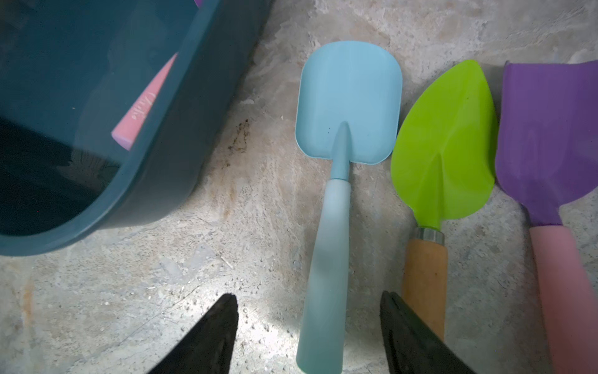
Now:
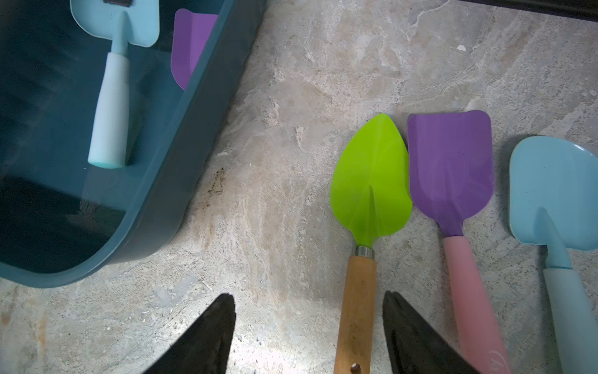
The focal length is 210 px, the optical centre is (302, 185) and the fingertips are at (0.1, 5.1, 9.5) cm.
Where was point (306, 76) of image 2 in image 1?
[356, 9]
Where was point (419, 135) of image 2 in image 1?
[514, 90]
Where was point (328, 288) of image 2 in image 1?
[377, 276]
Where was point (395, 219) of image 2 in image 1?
[472, 198]
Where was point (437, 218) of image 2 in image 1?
[525, 200]
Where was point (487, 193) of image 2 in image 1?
[593, 173]
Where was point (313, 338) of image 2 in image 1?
[357, 334]
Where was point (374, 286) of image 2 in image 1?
[446, 280]
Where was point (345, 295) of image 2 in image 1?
[404, 288]
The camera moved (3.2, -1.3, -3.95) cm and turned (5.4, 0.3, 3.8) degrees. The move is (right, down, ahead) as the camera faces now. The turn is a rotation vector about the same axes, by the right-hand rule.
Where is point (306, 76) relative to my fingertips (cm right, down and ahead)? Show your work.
Match in image 1: (356, 9)
Lens distortion: small
Corrected for the turn = (356, 9) rotated by (-5.4, -0.3, -3.8) degrees = (341, 38)
Shift in y = 38 − 76 = -38 px
Pixels from centre = 38 − 185 = -147 px
Depth = (focal length × move down − pixels from centre × move ahead) ÷ shift = (210 × (-1.3) − (-147) × (-3.95)) ÷ (-38) = (-273 − 580.65) ÷ (-38) = -853.65 ÷ (-38) = 22.5 cm
Right of the camera ≈ 0.4 cm
Down from the camera ≈ -10.9 cm
Offset = (right, down, depth) − fingertips = (0.4, -10.9, 22.5) − (0.1, 5.1, 9.5) = (0.3, -16.0, 13.0) cm
Would the fingertips close on that exact spot? no
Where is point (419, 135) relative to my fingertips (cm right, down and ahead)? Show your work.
Match in image 1: (514, 90)
Lens distortion: small
Corrected for the turn = (514, 90) rotated by (-5.4, -0.3, -3.8) degrees = (498, 100)
Shift in x = 498 − 419 = 79 px
Pixels from centre = 498 − 302 = 196 px
Depth = (focal length × move right − pixels from centre × move ahead) ÷ shift = (210 × 3.2 − 196 × (-3.95)) ÷ 79 = (672 − (-774.2)) ÷ 79 = 1446.2 ÷ 79 = 18.3 cm
Right of the camera ≈ 10.2 cm
Down from the camera ≈ -4.1 cm
Offset = (right, down, depth) − fingertips = (10.2, -4.1, 18.3) − (0.1, 5.1, 9.5) = (10.1, -9.2, 8.8) cm
Would the fingertips close on that exact spot? no
